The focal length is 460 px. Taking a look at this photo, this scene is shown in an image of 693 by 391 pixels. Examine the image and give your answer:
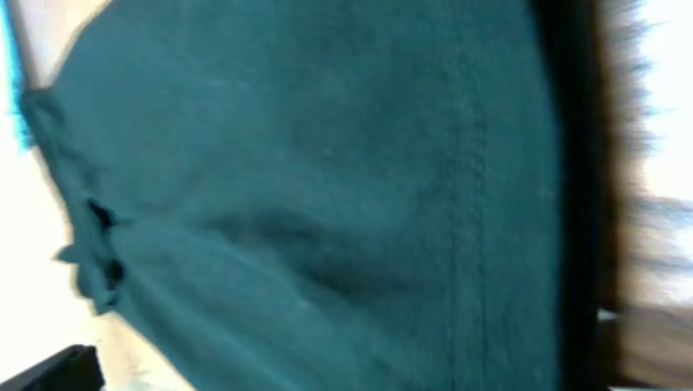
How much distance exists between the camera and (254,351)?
0.625 feet

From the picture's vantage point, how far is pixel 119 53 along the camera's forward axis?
212mm

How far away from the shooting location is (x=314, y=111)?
0.12 meters

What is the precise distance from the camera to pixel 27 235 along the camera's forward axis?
90.6 cm

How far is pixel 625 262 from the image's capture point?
7.8 cm

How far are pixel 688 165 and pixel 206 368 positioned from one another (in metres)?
0.23

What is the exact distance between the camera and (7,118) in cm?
61.5

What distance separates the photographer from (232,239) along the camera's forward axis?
6.66 inches

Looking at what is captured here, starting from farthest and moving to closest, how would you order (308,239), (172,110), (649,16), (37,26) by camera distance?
1. (37,26)
2. (172,110)
3. (308,239)
4. (649,16)

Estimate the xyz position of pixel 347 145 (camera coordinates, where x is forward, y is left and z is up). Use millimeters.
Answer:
(110, 0, 12)

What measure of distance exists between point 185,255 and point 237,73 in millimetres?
125

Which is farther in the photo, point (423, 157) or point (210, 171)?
point (210, 171)

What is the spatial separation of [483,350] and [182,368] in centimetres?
23.2

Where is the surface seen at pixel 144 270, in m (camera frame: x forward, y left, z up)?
(0.295, 0.135, -0.050)

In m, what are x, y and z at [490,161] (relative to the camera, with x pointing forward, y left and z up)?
(0.085, -0.026, 0.006)

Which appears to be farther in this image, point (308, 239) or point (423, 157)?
point (308, 239)

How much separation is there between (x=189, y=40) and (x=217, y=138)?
0.111 ft

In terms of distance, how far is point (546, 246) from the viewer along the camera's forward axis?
82 millimetres

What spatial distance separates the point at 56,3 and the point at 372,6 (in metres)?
0.41

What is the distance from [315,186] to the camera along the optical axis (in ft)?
0.41

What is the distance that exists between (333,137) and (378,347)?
0.06 meters

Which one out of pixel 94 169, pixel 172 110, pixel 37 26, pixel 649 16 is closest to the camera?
pixel 649 16

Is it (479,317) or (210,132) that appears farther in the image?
(210,132)
